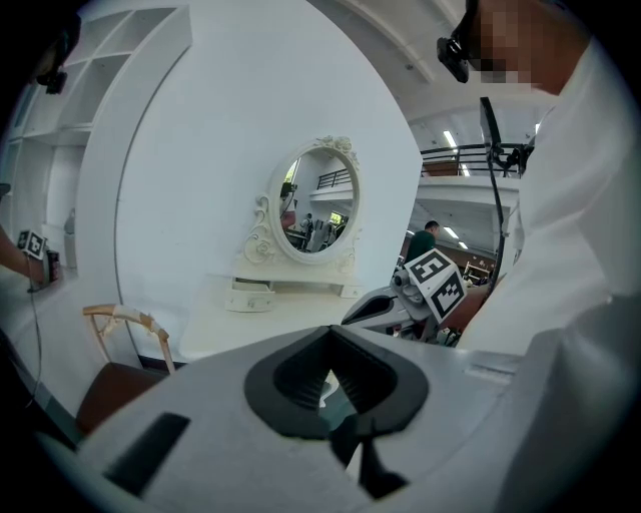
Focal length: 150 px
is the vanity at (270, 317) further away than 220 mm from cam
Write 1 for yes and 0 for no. 1
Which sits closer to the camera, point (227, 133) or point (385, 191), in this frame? point (227, 133)
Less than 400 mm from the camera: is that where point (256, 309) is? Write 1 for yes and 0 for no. 0
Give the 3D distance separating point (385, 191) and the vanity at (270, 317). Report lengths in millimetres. 1193
